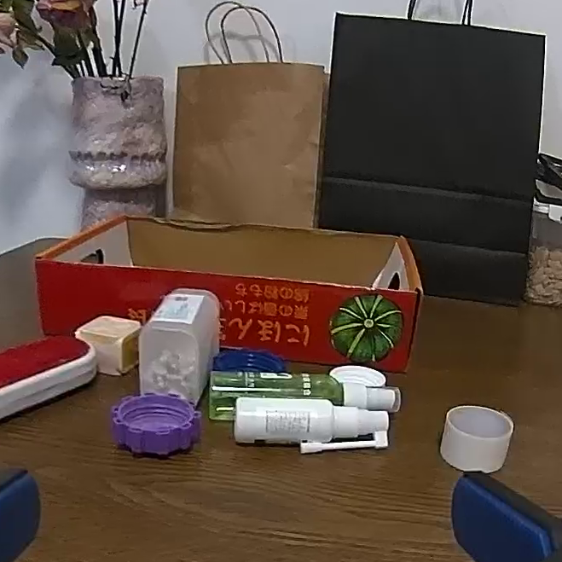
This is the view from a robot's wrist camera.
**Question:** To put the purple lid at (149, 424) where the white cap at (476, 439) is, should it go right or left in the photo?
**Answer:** right

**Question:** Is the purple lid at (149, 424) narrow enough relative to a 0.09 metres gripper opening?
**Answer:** yes

